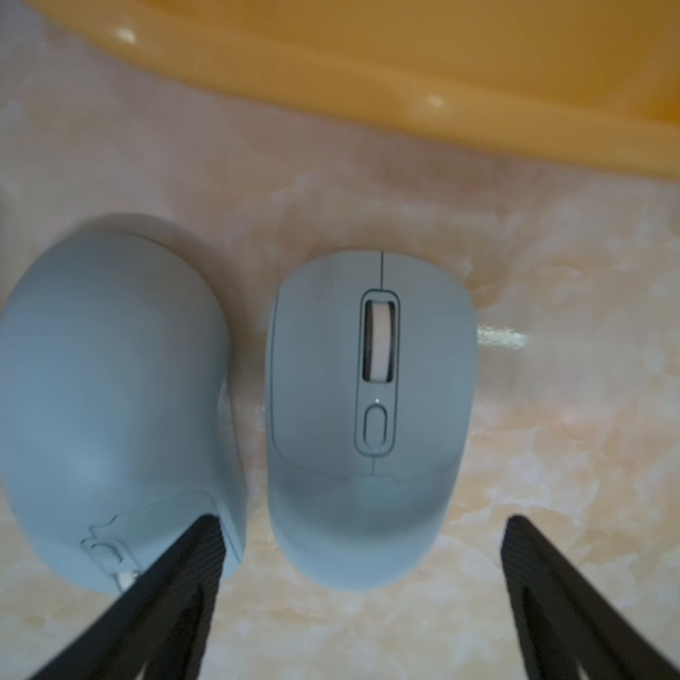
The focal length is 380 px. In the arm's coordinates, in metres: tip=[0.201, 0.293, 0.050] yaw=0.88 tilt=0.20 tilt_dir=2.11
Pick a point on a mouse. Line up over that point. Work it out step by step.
Mouse: pixel (373, 322)
Going straight down, the gripper lands at: (366, 529)
Error right in the picture: about 0.001 m
Error up in the picture: about 0.052 m
Picture right, in the arm's axes = (cos(yaw), sin(yaw)) = (cos(0.88), sin(0.88)) = (0.637, 0.771)
Picture up, in the arm's axes = (-sin(yaw), cos(yaw)) = (-0.771, 0.637)
Move = error right * picture right + error up * picture up = 0.001 * (0.637, 0.771) + 0.052 * (-0.771, 0.637) = (-0.039, 0.034) m
Goal = tip + move = (0.201, 0.293) + (-0.039, 0.034) = (0.162, 0.327) m
Length of the move = sqrt((-0.039)^2 + 0.034^2) = 0.052 m
Lined up to begin with (within 0.02 m)? 0.052 >= 0.02, so no
